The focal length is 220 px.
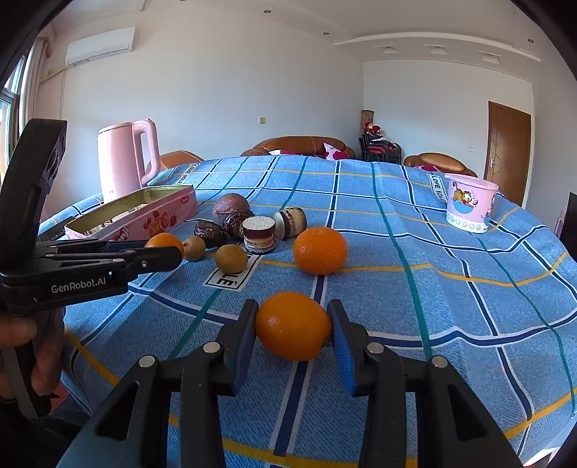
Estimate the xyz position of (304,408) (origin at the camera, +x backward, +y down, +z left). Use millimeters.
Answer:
(-88, 79, -7)

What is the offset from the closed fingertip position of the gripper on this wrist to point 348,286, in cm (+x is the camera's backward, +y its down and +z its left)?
(-4.2, -0.6, -4.5)

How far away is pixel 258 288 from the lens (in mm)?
172

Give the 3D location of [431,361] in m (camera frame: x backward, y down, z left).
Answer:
(-0.061, 0.041, -0.051)

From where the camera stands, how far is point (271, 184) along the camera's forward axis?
1.419 ft

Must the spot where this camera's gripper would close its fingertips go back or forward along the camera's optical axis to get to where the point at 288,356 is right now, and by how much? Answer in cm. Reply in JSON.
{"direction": "back", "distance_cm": 3.3}

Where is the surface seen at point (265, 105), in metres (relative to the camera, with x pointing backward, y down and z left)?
(-2.503, -1.908, 0.338)

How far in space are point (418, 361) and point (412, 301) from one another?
93 millimetres

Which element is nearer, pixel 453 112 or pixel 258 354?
pixel 258 354

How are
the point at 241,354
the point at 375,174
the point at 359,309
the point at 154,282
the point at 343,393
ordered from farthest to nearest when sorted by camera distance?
1. the point at 375,174
2. the point at 154,282
3. the point at 359,309
4. the point at 343,393
5. the point at 241,354

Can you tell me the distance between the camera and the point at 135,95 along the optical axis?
4.703ft

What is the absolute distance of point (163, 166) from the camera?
1144 millimetres

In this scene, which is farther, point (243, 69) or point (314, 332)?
point (243, 69)

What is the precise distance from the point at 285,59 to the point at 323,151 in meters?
1.564

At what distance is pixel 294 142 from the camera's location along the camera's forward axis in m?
2.748

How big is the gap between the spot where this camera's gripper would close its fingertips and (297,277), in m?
0.060

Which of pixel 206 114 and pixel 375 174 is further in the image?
pixel 206 114

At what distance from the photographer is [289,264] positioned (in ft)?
0.672

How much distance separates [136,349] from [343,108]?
4320 millimetres

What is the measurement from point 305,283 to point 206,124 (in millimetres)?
2621

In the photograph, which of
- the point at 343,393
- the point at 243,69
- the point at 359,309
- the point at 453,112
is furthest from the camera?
the point at 453,112

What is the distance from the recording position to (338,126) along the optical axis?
11.358 feet

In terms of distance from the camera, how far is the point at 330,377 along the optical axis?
0.340ft

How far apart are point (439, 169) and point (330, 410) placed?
3779 millimetres

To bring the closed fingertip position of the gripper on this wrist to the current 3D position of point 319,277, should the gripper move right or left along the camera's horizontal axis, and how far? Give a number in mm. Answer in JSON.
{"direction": "right", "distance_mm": 23}

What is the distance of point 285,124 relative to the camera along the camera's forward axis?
2812mm

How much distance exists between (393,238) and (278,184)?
26.5 cm
